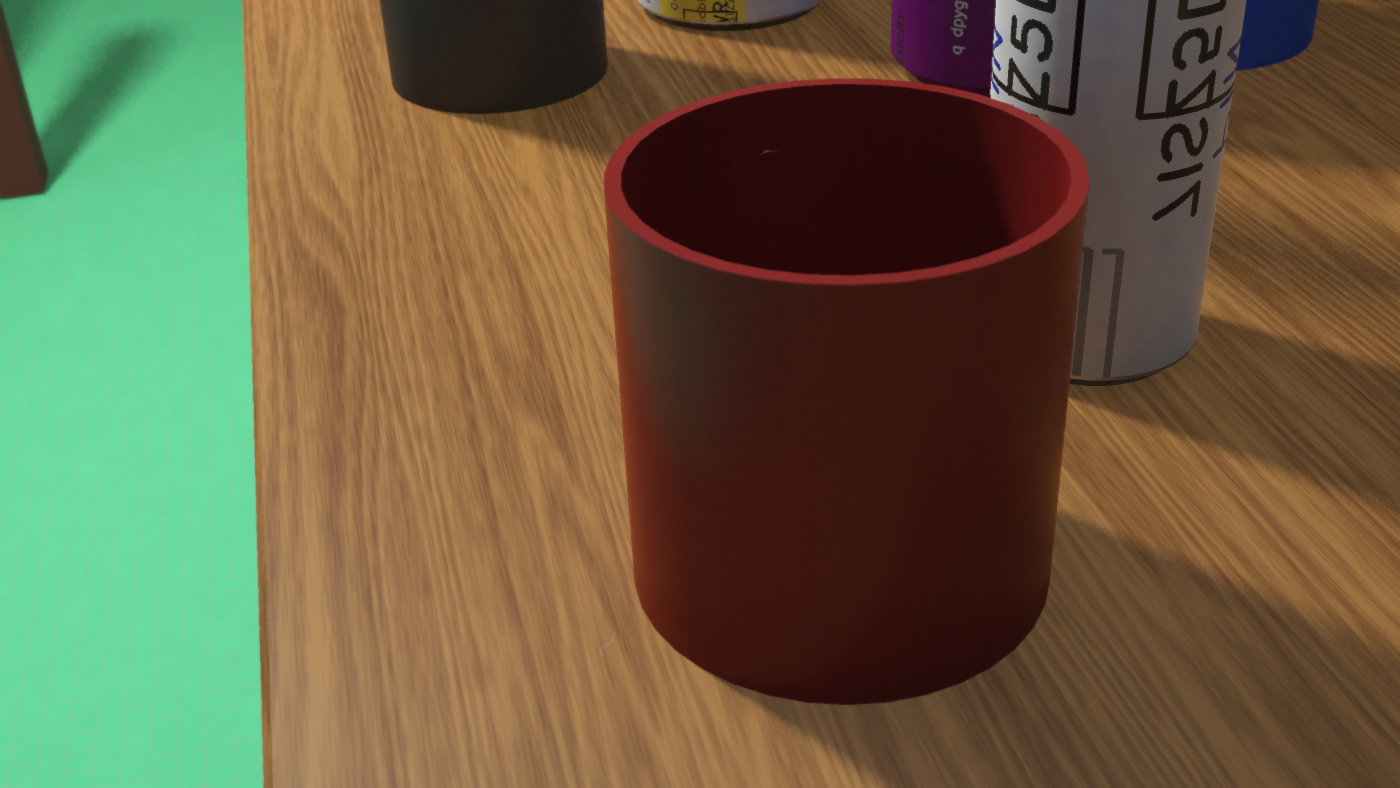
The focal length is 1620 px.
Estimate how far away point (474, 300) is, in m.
0.431
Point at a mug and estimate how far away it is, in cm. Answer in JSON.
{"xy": [844, 405], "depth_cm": 26.1}
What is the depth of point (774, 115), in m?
0.319
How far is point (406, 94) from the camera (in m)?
0.549
